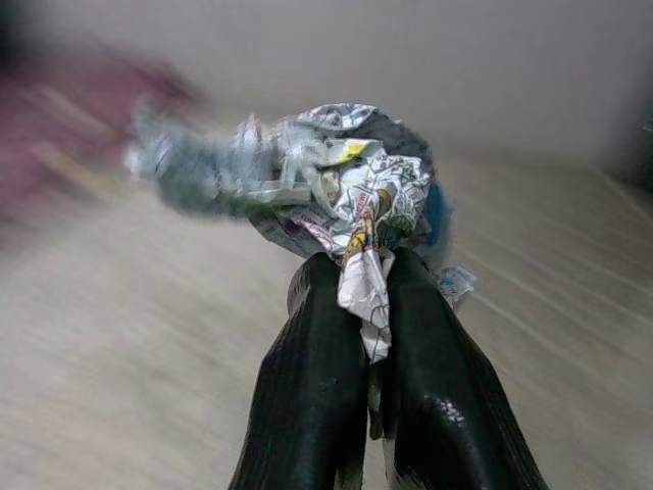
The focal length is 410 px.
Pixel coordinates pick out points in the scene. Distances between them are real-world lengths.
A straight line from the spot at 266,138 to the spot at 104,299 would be 56.4 cm long.
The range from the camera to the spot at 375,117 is 11.5 cm.
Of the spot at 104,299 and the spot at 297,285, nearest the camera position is the spot at 297,285.
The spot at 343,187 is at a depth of 10.1 cm.
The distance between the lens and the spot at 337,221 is 9.6 cm.
